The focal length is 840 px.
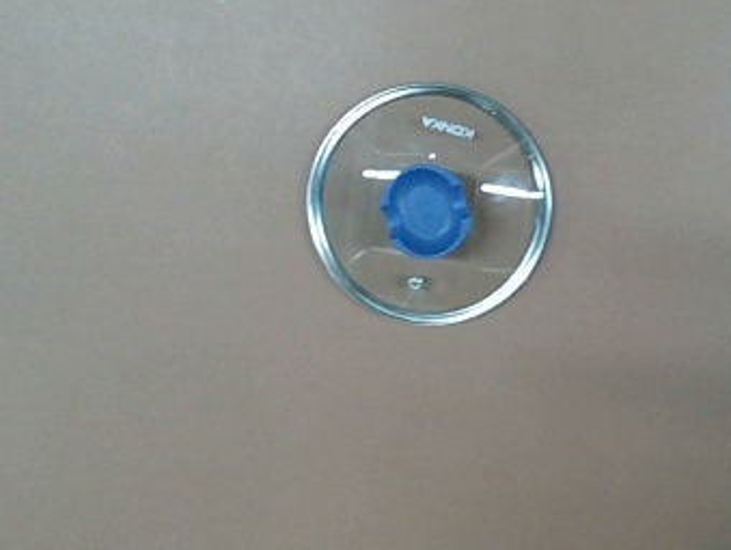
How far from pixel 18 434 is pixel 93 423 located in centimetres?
6.1

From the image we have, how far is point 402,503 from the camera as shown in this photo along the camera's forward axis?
2.118 feet

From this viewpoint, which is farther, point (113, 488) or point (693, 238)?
point (113, 488)

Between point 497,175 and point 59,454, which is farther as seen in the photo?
point 59,454

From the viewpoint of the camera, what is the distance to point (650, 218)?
58.4 centimetres

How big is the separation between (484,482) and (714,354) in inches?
7.84

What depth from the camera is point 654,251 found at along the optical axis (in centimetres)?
58.8

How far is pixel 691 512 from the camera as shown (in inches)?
24.32

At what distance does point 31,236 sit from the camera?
644 millimetres

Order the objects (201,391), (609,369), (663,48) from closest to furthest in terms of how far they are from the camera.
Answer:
1. (663,48)
2. (609,369)
3. (201,391)

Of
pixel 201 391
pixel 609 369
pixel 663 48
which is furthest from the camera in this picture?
pixel 201 391

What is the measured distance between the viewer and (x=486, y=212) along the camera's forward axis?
598 mm

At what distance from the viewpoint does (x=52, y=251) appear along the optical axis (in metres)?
0.644

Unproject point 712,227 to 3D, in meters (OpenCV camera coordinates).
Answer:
(0.250, -0.034, 0.579)

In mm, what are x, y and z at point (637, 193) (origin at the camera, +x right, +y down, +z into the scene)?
(194, -59, 583)

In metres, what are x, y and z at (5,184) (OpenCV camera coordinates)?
(-0.260, -0.065, 0.639)

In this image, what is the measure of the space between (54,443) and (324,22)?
381 mm

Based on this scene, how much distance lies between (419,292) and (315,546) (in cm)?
22.2

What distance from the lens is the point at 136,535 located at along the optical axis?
678 millimetres

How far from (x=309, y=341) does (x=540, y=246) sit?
0.606 feet

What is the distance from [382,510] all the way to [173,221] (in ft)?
0.886

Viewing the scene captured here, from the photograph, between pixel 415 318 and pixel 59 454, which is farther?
pixel 59 454

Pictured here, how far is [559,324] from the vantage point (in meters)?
0.606
